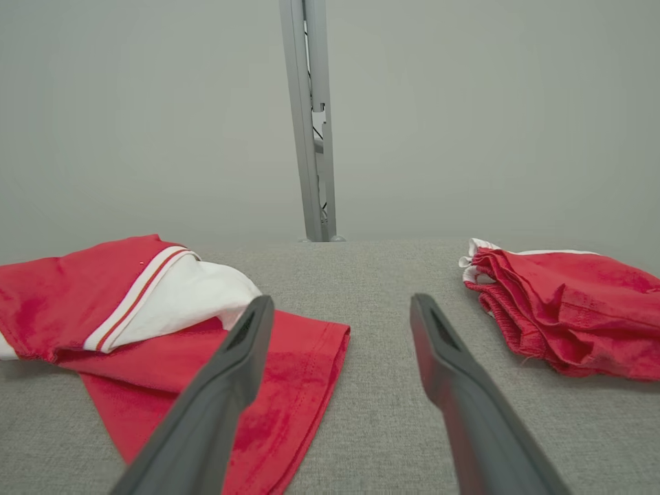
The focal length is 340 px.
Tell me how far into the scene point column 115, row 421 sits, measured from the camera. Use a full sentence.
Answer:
Point column 115, row 421 is at a depth of 7.5 inches.
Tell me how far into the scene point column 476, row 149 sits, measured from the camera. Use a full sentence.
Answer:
Point column 476, row 149 is at a depth of 25.3 inches.
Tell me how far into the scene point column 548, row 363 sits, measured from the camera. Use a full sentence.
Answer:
Point column 548, row 363 is at a depth of 8.5 inches.
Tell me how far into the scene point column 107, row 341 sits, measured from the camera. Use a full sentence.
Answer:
Point column 107, row 341 is at a depth of 8.5 inches.
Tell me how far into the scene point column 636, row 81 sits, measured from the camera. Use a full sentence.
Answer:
Point column 636, row 81 is at a depth of 22.5 inches.
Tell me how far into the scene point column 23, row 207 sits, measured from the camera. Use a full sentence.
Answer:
Point column 23, row 207 is at a depth of 29.5 inches.
